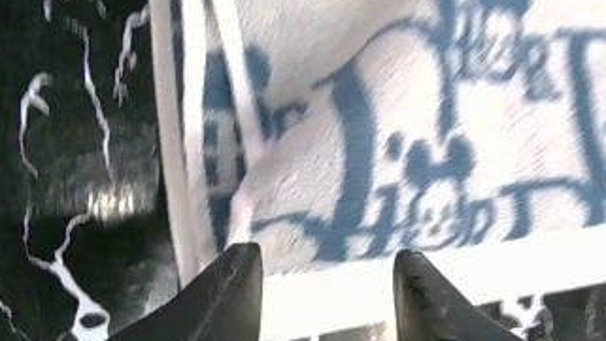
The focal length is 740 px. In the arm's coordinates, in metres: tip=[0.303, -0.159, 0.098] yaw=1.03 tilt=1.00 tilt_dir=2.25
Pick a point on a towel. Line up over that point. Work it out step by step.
Towel: at (516, 85)
Going straight down, the gripper lands at: (209, 251)
Error right in the image ≈ 0.104 m
Error up in the image ≈ 0.056 m
Image right, in the arm's axes = (cos(yaw), sin(yaw)) = (cos(1.03), sin(1.03)) = (0.515, 0.857)
Image up, in the arm's axes = (-sin(yaw), cos(yaw)) = (-0.857, 0.515)
Move = error right * image right + error up * image up = 0.104 * (0.515, 0.857) + 0.056 * (-0.857, 0.515) = (0.006, 0.118) m
Target = tip + move = (0.303, -0.159) + (0.006, 0.118) = (0.309, -0.041) m
Length of the move = sqrt(0.006^2 + 0.118^2) = 0.118 m
Lined up before the move (within 0.02 m)? 0.118 >= 0.02, so no
